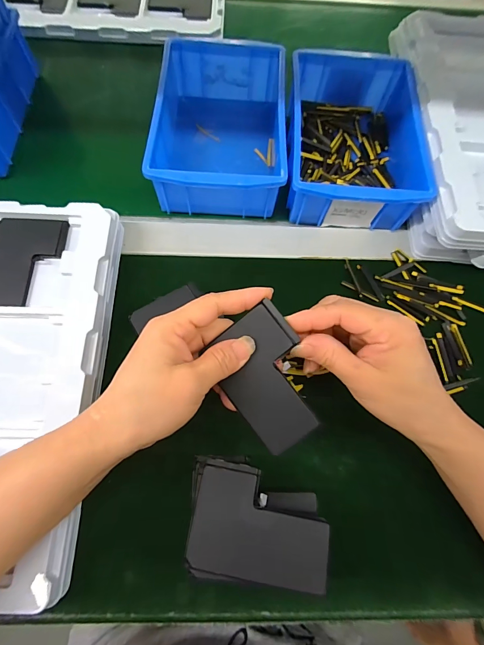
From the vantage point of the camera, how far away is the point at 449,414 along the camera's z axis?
0.222 meters

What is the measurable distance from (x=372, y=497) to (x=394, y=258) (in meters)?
0.230

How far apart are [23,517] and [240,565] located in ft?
0.429

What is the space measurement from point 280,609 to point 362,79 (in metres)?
0.527

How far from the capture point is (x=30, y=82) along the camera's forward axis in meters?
0.409

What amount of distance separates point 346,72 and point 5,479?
49.4 centimetres

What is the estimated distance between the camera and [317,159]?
38.6cm

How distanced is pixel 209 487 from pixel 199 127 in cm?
38.8

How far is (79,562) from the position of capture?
0.247 meters

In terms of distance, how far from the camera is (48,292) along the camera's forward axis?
0.979 feet

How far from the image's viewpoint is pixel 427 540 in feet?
0.844

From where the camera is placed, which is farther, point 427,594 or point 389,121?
point 389,121

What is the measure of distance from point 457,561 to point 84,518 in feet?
0.927

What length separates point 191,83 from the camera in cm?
40.7

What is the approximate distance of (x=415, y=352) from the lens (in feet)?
0.690

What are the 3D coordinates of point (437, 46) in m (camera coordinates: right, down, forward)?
(0.221, -0.311, 0.376)

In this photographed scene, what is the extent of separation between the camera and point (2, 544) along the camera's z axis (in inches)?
7.33

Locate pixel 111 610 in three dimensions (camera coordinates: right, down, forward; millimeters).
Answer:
(-93, 205, 238)

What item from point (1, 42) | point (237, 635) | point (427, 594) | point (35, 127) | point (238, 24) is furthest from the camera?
point (238, 24)

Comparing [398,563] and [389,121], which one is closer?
[398,563]

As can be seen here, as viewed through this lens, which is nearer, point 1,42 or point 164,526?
point 164,526

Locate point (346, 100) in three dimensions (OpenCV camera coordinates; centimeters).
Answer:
(13.0, -27.7, 41.6)

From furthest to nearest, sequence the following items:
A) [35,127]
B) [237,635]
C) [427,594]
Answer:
[35,127] → [237,635] → [427,594]
